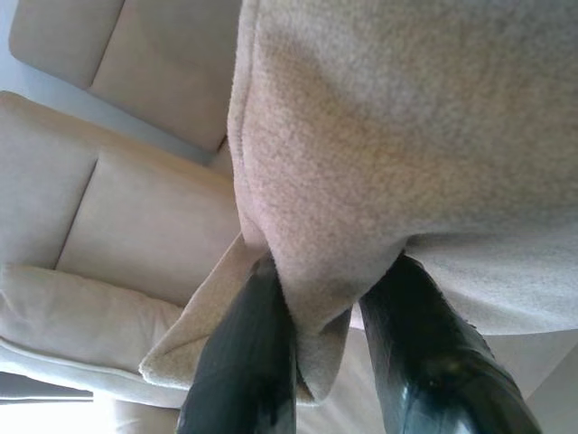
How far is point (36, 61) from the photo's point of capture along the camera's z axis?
946mm

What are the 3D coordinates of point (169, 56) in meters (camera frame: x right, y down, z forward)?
(-0.341, -0.445, 1.007)

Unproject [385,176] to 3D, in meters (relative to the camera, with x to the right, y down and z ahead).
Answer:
(0.013, -0.006, 0.054)

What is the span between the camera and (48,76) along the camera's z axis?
1.024m

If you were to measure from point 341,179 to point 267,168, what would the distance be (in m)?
0.013

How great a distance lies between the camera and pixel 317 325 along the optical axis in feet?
0.221

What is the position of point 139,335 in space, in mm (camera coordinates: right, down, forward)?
(-352, 267, 842)

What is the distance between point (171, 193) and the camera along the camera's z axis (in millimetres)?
855

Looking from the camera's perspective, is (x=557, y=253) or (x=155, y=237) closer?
(x=557, y=253)

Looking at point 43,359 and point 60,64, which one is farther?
point 60,64

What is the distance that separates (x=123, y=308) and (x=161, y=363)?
0.852 m

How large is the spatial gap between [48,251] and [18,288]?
0.326 feet

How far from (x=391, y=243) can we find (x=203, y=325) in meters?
0.062

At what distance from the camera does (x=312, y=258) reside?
0.060 metres

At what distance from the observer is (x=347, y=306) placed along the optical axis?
0.066 m

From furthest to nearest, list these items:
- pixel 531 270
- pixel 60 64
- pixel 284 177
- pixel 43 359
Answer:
pixel 60 64 > pixel 43 359 > pixel 531 270 > pixel 284 177

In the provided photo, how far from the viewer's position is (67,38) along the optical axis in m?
0.931

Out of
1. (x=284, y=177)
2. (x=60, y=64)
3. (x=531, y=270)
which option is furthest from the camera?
(x=60, y=64)

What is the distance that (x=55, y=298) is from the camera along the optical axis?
2.611ft

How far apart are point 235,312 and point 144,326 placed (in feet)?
2.912

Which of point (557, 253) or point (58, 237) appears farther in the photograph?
point (58, 237)

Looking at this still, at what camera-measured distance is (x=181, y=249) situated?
2.953 feet

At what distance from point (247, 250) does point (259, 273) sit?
47mm
